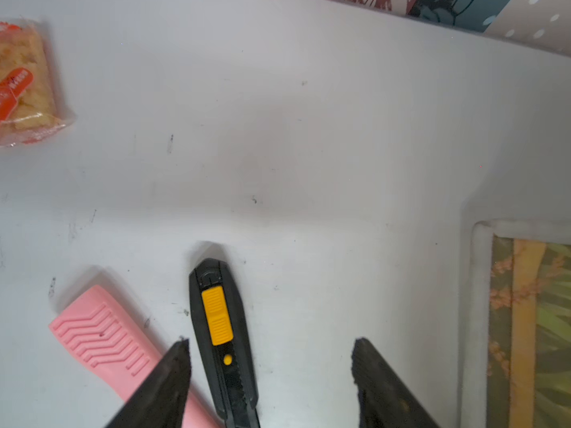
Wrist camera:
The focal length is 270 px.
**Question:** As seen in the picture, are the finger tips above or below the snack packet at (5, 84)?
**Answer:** below

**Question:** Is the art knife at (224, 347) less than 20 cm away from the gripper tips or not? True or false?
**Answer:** true

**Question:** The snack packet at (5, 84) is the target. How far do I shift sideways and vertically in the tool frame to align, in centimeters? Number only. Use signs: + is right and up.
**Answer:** (-16.8, 7.1)

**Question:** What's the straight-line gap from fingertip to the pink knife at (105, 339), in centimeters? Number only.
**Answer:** 11.8

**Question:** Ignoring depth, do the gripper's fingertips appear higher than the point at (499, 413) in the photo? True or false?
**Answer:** true

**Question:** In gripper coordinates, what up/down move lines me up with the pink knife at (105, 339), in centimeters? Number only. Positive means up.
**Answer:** -5.3

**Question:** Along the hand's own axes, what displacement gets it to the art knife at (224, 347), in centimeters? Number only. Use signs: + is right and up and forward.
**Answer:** (-2.7, -6.7, 5.0)

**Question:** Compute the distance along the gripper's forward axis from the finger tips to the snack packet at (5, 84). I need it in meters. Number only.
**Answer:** 0.124

